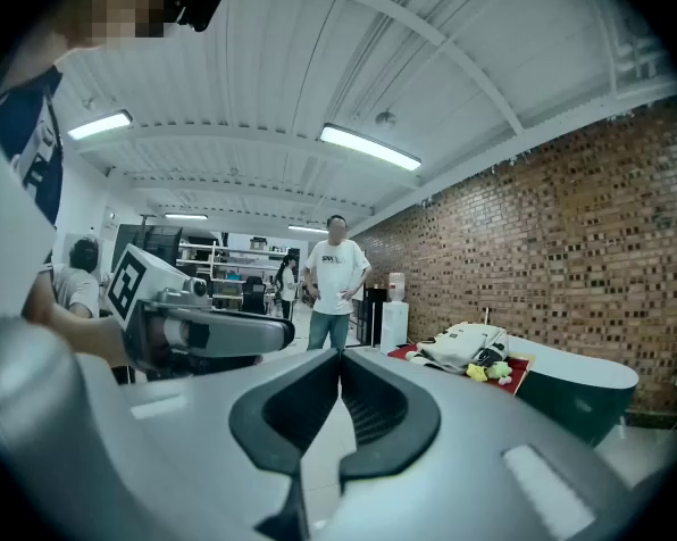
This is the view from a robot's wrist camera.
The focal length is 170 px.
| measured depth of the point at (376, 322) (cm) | 269 |
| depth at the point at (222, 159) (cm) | 204 |
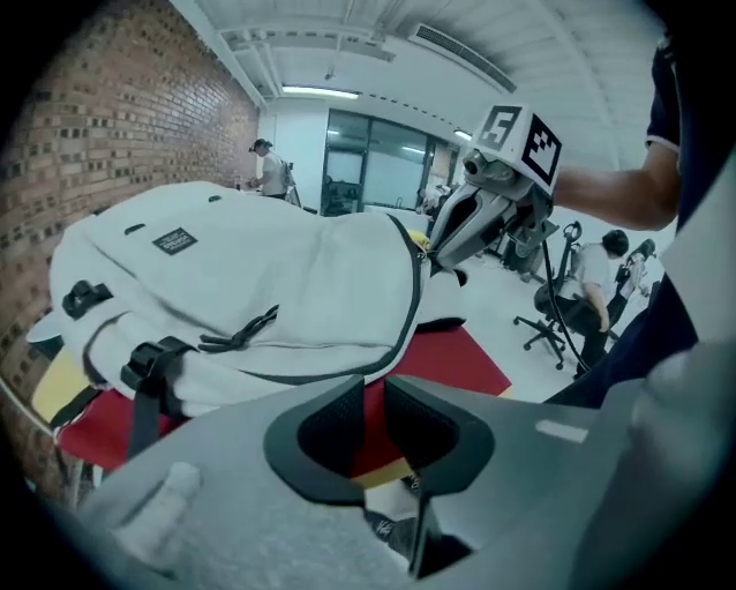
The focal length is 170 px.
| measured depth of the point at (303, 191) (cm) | 316 |
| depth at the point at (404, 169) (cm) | 358 |
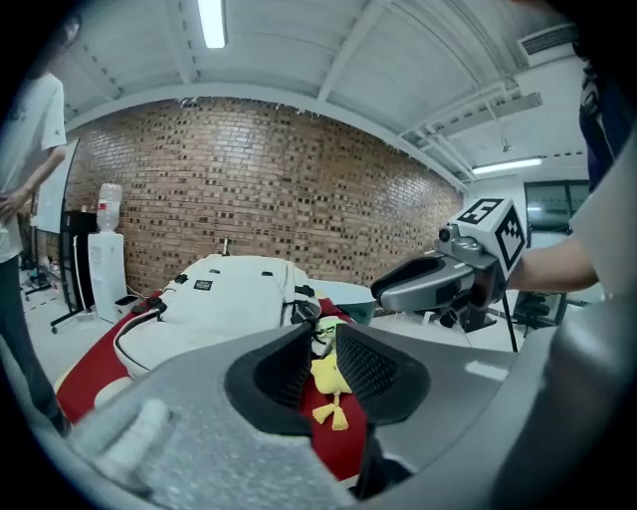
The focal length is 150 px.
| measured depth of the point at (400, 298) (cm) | 13 |
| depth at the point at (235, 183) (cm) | 121 |
